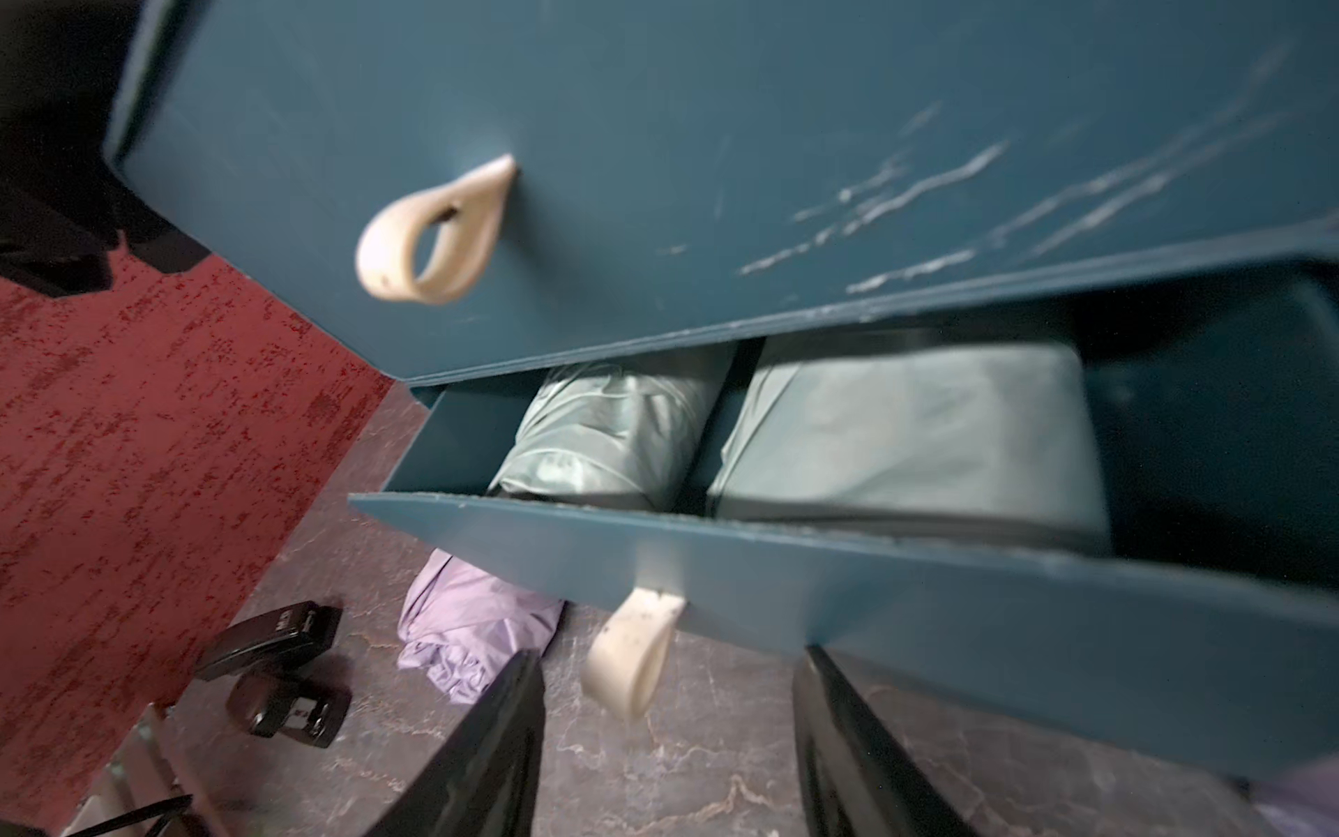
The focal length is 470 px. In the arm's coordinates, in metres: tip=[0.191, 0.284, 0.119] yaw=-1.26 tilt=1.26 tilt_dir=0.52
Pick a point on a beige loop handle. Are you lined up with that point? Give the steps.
Beige loop handle: pixel (630, 653)
Going straight down, the gripper lands at: (664, 677)
Offset right in the picture ≈ -0.005 m
Offset up in the picture ≈ 0.004 m
Picture right, in the arm's axes = (cos(yaw), sin(yaw)) = (cos(-1.26), sin(-1.26)) = (0.306, -0.952)
Picture up, in the arm's axes = (-sin(yaw), cos(yaw)) = (0.952, 0.306)
Move = offset right × picture right + offset up × picture up = -0.005 × (0.306, -0.952) + 0.004 × (0.952, 0.306) = (0.002, 0.006) m
Target = tip + move = (0.191, 0.284) + (0.002, 0.006) = (0.193, 0.290) m
Length of the move = √(0.002² + 0.006²) = 0.006 m
Lined up (within 0.02 m)? 0.006 < 0.02, so yes
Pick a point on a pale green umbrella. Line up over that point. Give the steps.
Pale green umbrella: pixel (609, 434)
Going straight down, the gripper lands at: (664, 677)
Offset right in the picture ≈ -0.010 m
Offset up in the picture ≈ 0.055 m
Picture right, in the arm's axes = (cos(yaw), sin(yaw)) = (cos(-1.26), sin(-1.26)) = (0.306, -0.952)
Picture up, in the arm's axes = (-sin(yaw), cos(yaw)) = (0.952, 0.306)
Move = offset right × picture right + offset up × picture up = -0.010 × (0.306, -0.952) + 0.055 × (0.952, 0.306) = (0.049, 0.026) m
Target = tip + move = (0.191, 0.284) + (0.049, 0.026) = (0.240, 0.310) m
Length of the move = √(0.049² + 0.026²) = 0.055 m
Lined up to begin with (within 0.02 m)? 0.055 ≥ 0.02, so no
